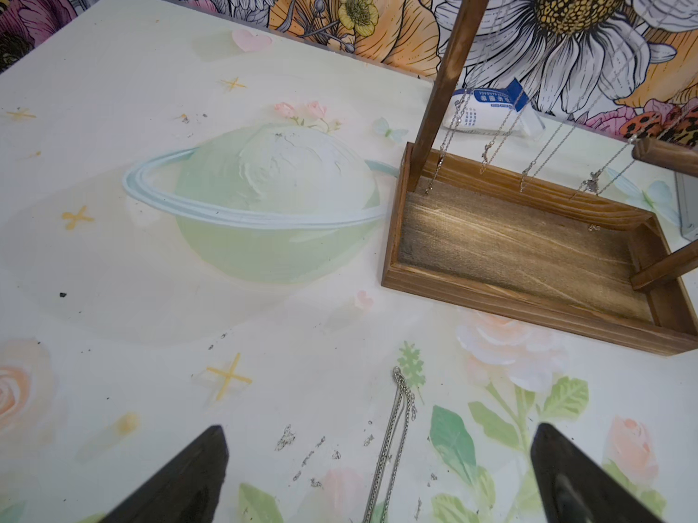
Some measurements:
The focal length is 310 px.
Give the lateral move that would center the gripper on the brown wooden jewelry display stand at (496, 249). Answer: 4.8 in right.
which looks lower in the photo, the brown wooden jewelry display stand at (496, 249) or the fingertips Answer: The fingertips.
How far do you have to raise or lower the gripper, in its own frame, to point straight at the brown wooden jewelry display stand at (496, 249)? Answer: 1.8 in down.
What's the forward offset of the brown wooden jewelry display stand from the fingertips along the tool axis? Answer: 9.7 in.
